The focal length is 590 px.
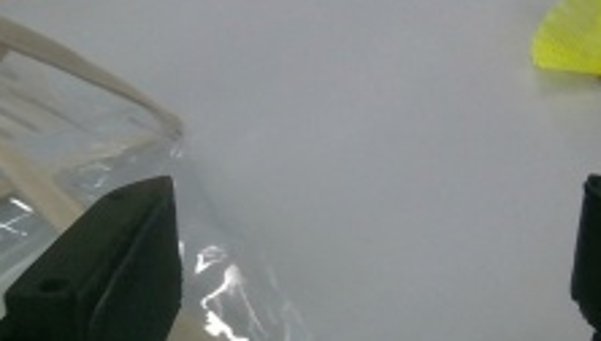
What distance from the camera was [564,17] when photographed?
0.42 m

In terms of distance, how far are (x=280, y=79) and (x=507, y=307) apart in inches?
7.95

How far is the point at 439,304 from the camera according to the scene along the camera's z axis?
345 millimetres

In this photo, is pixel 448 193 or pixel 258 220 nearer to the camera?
pixel 258 220

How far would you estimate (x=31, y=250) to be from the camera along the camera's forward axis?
1.024 feet

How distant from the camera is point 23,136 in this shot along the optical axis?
1.082ft

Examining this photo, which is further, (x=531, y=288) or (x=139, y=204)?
(x=531, y=288)

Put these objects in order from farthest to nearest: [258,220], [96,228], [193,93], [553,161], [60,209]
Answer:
[553,161]
[193,93]
[258,220]
[60,209]
[96,228]

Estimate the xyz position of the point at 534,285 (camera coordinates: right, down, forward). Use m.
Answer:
(0.146, 0.072, 0.361)

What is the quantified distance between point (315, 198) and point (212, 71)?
4.17 inches

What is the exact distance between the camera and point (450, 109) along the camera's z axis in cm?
40.1

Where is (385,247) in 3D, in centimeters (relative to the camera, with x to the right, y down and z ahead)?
(5.2, 4.7, 35.3)

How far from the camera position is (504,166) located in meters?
0.39

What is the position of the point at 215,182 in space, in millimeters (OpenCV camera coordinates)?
(-50, 7, 351)

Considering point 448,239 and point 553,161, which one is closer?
point 448,239

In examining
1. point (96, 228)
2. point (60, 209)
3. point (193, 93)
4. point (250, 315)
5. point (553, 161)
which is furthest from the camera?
point (553, 161)

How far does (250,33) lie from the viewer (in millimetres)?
395

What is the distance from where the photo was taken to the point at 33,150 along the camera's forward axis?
32.9 centimetres

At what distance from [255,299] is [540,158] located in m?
0.22

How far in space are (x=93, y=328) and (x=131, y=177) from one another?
0.921 ft

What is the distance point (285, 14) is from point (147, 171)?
0.15m

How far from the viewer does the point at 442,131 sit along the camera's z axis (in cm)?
39.3

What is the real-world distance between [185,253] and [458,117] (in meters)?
0.20
